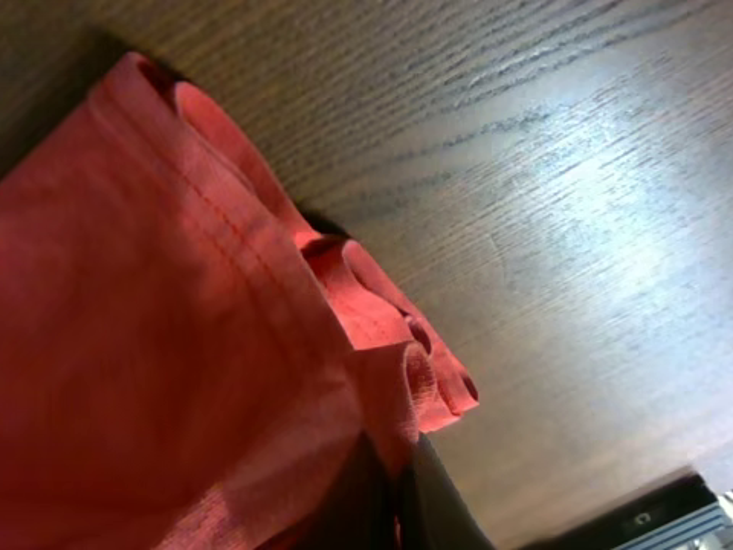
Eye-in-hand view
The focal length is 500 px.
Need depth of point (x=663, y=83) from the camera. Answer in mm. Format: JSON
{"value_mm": 147}
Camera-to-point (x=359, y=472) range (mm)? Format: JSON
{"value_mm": 73}
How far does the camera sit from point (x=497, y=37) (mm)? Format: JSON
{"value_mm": 130}
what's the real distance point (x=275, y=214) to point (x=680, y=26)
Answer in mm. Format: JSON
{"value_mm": 128}
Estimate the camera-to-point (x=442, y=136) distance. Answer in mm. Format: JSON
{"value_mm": 145}
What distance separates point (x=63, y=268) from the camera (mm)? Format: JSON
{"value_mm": 141}
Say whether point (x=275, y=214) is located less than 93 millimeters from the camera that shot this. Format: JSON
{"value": false}
